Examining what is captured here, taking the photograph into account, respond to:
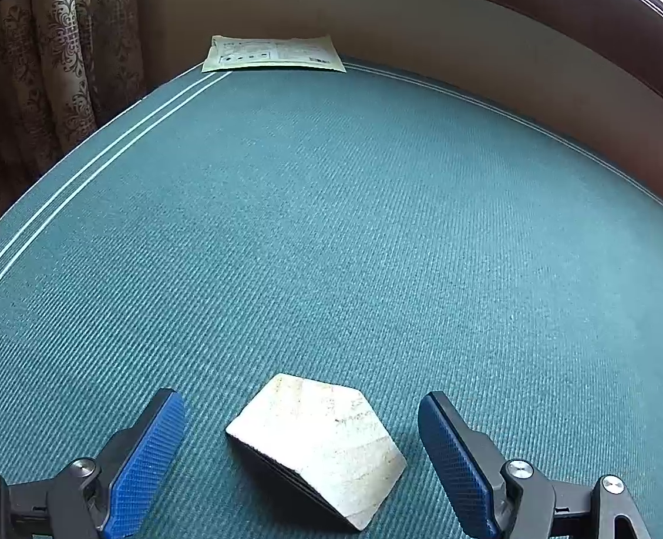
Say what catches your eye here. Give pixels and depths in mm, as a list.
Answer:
- pale wooden wedge block (319,454): 85 mm

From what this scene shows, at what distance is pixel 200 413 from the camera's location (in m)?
0.113

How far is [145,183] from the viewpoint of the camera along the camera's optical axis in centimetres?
18.9

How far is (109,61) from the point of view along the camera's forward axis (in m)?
0.427

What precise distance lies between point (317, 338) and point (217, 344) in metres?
0.039

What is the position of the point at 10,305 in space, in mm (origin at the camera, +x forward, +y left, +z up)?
(123, 154, -14)

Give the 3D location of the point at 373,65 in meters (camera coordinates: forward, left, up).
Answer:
(0.368, -0.052, 0.235)

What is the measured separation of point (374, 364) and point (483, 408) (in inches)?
1.92

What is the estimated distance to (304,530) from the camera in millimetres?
93

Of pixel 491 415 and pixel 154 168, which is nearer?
pixel 491 415

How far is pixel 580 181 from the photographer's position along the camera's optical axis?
0.275m

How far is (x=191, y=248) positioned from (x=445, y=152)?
0.193 meters

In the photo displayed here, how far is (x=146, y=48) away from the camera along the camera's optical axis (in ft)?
1.492

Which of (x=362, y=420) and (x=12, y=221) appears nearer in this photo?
(x=362, y=420)

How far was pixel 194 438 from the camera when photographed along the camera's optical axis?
0.107 metres

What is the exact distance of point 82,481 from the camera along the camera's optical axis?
0.184 feet

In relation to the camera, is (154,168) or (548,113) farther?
(548,113)

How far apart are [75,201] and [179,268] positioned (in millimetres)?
95
